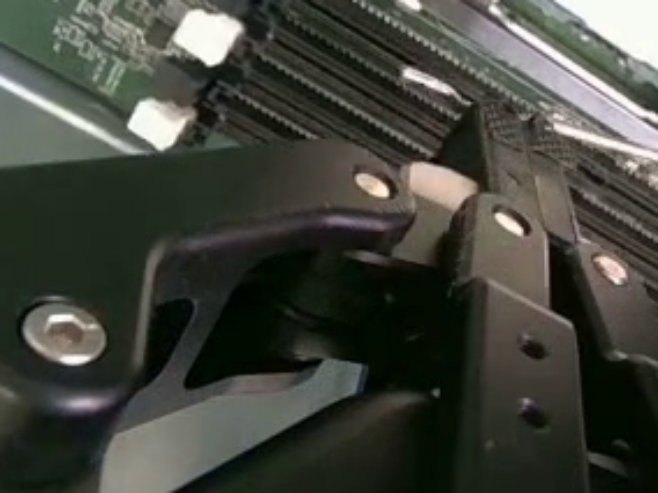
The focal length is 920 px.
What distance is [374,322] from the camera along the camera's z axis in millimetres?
112

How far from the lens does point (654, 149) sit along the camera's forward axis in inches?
6.77

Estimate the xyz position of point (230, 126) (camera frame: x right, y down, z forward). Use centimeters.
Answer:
(-1.9, -2.3, 18.0)

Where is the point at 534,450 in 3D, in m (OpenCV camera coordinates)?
(0.017, 0.017, 0.077)

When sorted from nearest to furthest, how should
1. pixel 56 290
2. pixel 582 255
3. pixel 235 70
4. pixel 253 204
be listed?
pixel 56 290
pixel 253 204
pixel 582 255
pixel 235 70

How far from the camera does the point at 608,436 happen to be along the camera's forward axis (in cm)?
9.8

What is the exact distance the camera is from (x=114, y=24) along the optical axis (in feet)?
0.578

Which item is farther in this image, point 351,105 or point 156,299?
point 351,105

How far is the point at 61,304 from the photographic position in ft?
0.247

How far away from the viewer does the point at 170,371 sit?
0.097 metres

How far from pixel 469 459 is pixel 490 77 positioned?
11.0cm

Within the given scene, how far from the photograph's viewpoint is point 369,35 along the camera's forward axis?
164mm

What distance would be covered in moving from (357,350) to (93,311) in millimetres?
43

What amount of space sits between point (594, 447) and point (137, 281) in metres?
0.052

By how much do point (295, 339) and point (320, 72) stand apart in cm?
7.5

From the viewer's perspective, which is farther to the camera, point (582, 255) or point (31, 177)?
point (582, 255)

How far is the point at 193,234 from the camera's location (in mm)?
89

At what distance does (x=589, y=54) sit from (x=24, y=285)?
118mm

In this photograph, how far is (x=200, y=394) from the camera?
104 millimetres

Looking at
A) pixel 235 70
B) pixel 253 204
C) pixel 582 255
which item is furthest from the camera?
pixel 235 70

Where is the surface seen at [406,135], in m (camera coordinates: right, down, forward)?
(0.015, -0.022, 0.179)
